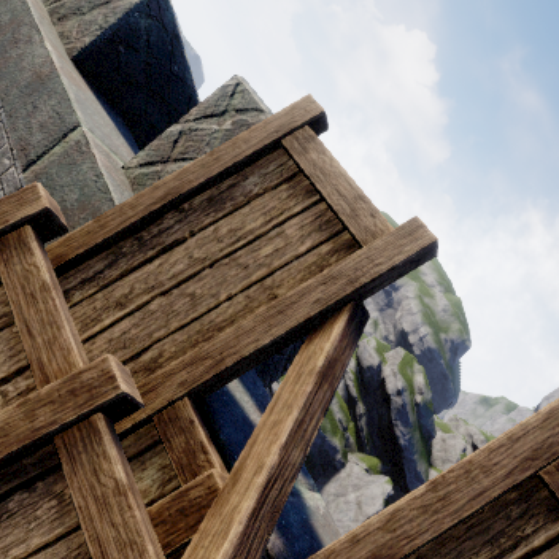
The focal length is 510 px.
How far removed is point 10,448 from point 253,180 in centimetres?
156

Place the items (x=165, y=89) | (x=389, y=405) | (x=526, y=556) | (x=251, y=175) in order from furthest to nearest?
1. (x=389, y=405)
2. (x=165, y=89)
3. (x=251, y=175)
4. (x=526, y=556)

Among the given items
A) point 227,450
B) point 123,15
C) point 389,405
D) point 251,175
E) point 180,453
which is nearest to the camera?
point 180,453

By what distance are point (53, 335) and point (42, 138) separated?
242 centimetres

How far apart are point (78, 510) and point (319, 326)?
109 centimetres

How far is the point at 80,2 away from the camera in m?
5.35

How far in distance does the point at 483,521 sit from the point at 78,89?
4.24 meters

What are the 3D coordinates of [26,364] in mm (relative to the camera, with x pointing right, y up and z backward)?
(-894, -316, -1882)

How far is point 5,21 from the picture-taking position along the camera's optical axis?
5.05 m

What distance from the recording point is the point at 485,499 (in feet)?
5.02

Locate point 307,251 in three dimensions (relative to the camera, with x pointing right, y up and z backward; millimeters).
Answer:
(132, 111, -2284)

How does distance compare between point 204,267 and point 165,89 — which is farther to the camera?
point 165,89

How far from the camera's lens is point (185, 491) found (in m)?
1.61

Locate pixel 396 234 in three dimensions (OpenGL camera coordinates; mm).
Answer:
(498, 180, -2145)

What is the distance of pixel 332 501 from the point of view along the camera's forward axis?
49336 mm

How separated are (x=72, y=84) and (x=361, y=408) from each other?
55.7 m

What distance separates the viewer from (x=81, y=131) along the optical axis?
3.66 m

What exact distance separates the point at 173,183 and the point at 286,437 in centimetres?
152

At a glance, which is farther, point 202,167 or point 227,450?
point 202,167

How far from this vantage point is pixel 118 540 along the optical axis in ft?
4.69

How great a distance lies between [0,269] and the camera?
2.10 m

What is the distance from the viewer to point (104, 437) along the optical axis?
1.62 m
